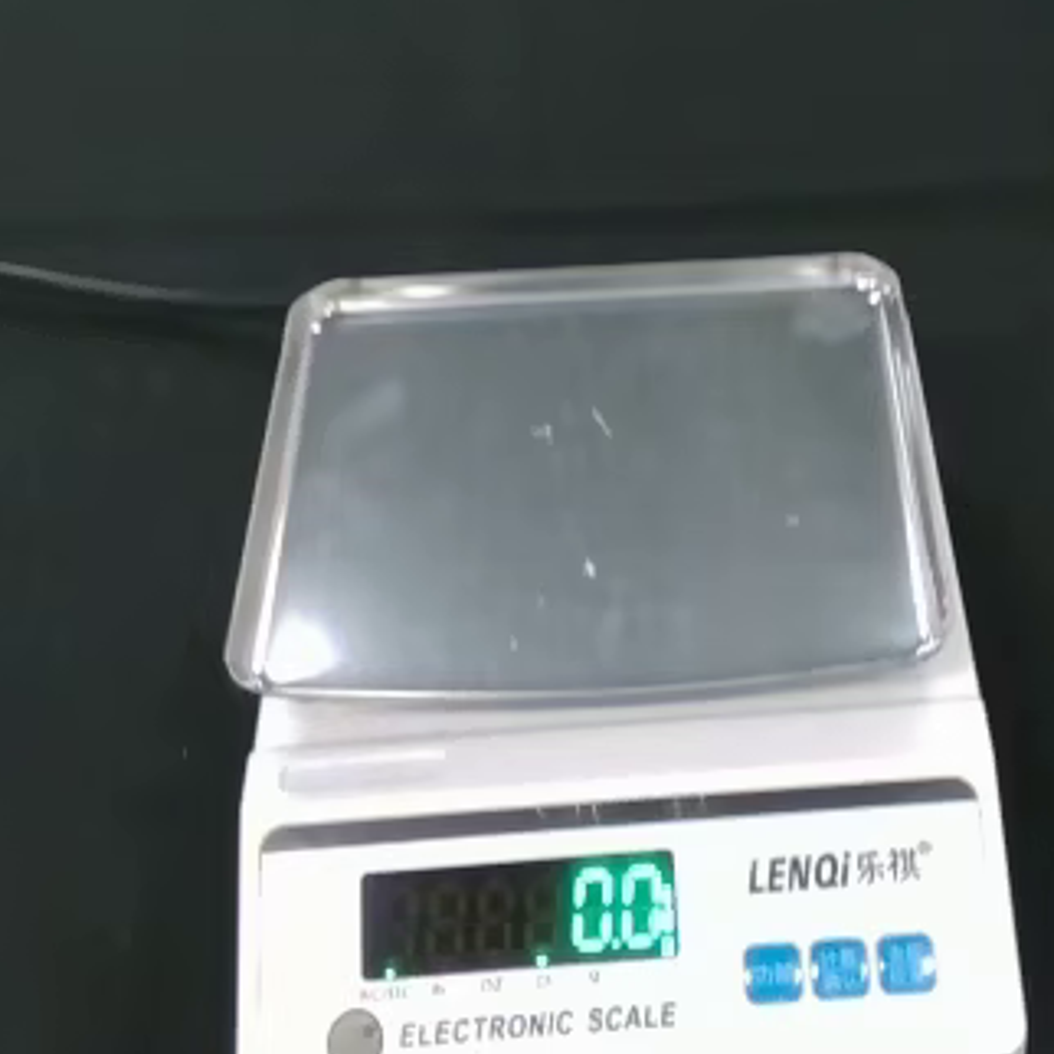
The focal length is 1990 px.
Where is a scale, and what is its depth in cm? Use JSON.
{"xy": [613, 711], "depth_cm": 50.5}
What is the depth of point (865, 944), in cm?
48.3
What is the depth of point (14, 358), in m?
0.694
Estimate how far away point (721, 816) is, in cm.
49.4
